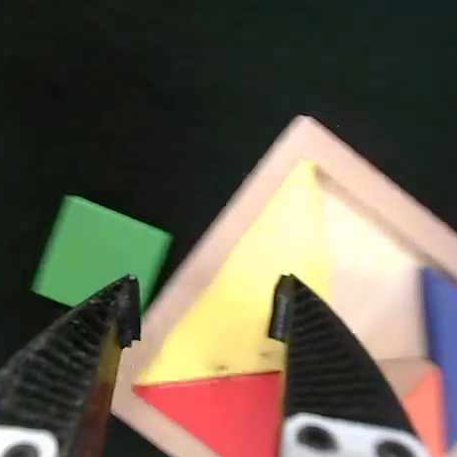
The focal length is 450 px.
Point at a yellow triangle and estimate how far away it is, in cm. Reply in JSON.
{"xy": [219, 339], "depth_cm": 15.8}
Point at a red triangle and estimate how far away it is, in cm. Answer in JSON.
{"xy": [232, 413], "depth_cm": 16.0}
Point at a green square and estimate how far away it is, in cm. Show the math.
Position in the image: (97, 245)
Opposite edges: (49, 242), (154, 281)
Size in pixels = sqrt((154 - 49)^2 + (281 - 242)^2) = 112 px
Actual size ≈ 3.9 cm
Distance = focal length * actual size / size in pixels = 450 * 3.9 / 112 = 15.7 cm
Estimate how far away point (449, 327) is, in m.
0.157
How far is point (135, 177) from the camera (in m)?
0.159
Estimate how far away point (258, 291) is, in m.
0.156
